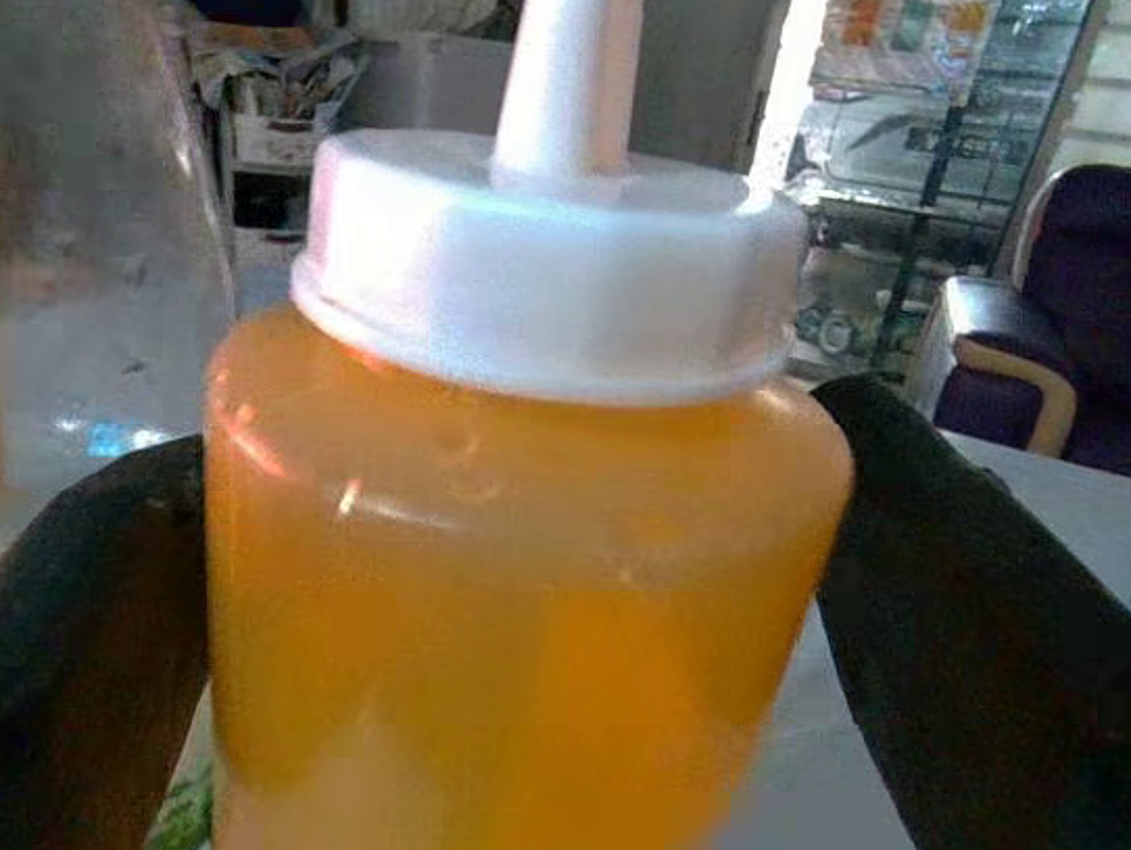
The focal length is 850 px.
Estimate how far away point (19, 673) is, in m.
0.056
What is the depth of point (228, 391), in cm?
6.1
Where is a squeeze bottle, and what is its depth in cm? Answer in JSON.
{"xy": [526, 502], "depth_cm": 5.6}
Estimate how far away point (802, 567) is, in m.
0.065
